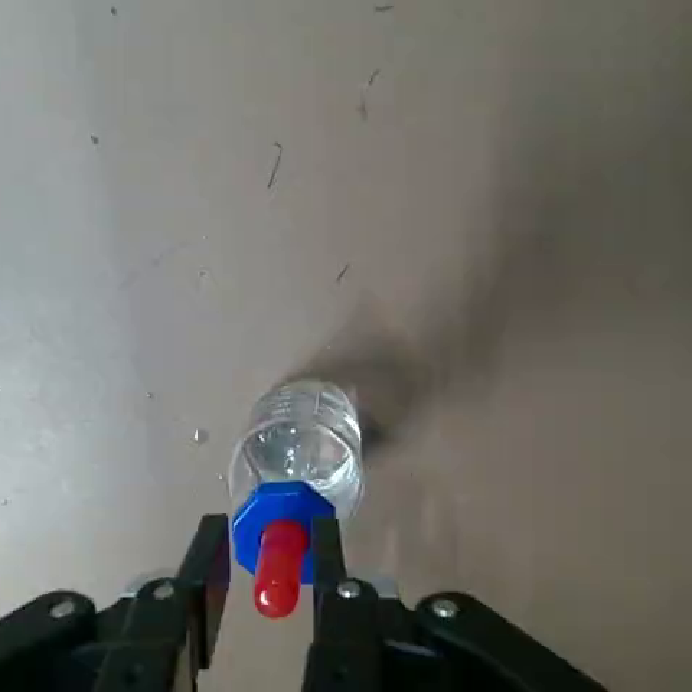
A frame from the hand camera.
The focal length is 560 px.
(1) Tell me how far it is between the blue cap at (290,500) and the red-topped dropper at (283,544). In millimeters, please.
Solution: 16
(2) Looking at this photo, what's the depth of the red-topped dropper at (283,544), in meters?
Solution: 0.170
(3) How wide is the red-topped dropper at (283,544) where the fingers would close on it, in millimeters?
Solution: 13
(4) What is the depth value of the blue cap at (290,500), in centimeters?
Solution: 18.2
